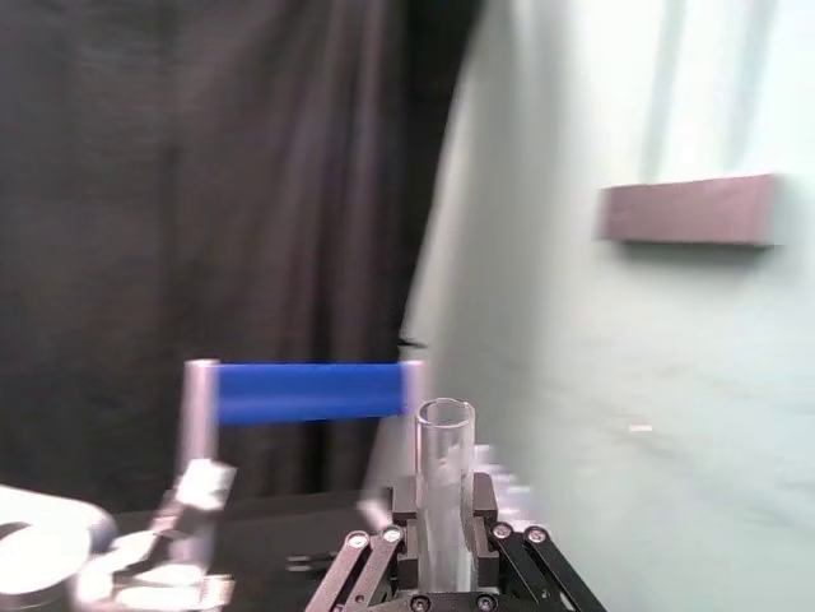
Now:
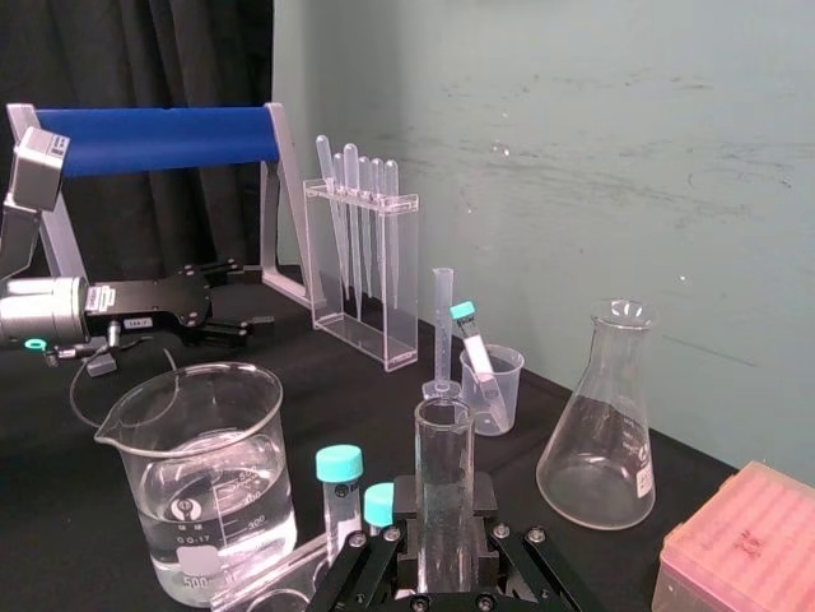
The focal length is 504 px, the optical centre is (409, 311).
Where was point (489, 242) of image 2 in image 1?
[612, 514]
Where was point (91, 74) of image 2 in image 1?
[268, 273]
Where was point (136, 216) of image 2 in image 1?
hidden
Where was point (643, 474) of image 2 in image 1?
out of view
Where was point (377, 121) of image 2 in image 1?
[509, 348]
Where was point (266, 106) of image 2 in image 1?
[406, 363]
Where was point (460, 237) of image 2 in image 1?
[579, 495]
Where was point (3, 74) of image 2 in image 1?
[204, 267]
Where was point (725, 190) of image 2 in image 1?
out of view
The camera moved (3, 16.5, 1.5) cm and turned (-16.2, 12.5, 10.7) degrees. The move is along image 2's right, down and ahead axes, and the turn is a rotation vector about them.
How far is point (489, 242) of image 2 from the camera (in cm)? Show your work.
In image 1: (612, 514)
Lens distortion: small
With the camera's turn undone = (612, 514) rotated by (16.2, -12.5, -10.7) degrees = (502, 329)
Disparity in y = 329 - 242 = 87 px
Pixels from centre = 329 - 311 = 18 px
Depth = (focal length * move down - pixels from centre * move ahead) / disparity = (504 * 16.5 - 18 * 1.5) / 87 = (8316 - 27) / 87 = 8289 / 87 = 95.3 cm
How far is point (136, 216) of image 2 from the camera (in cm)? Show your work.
In image 1: hidden, so can't triangulate
Depth ~ 109.5 cm
